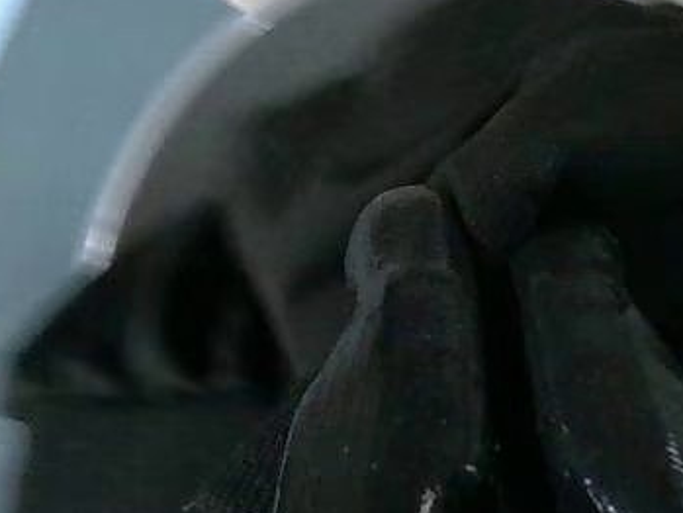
How far is point (x=65, y=14) from point (x=599, y=367)?
[A] 29.9 cm
[B] 44.3 cm
[C] 20.2 cm
=> [B] 44.3 cm
How far is point (x=49, y=93) from point (x=406, y=423)?
[A] 91.5 cm
[B] 43.1 cm
=> [B] 43.1 cm
How far is point (x=580, y=171) from point (x=627, y=153)?
=> 0.8 cm
Is the camera more than 20 cm away from point (x=406, y=423)?
[A] No
[B] Yes
=> [A] No
Report the depth value at point (x=627, y=153).
[A] 5.3 cm
[B] 9.9 cm
[C] 2.9 cm
[D] 18.4 cm
=> [B] 9.9 cm
What distance is point (x=599, y=367) from the camera at?
[A] 3.0 cm
[B] 14.5 cm
[C] 6.6 cm
[D] 31.9 cm
=> [C] 6.6 cm
Give the range difference of point (x=49, y=93) relative to point (x=580, y=171).
[A] 61.2 cm
[B] 35.0 cm
[C] 20.0 cm
=> [B] 35.0 cm
Give me the depth of point (x=65, y=14).
[A] 6.1 cm
[B] 44.7 cm
[C] 23.0 cm
[D] 11.8 cm
=> [B] 44.7 cm
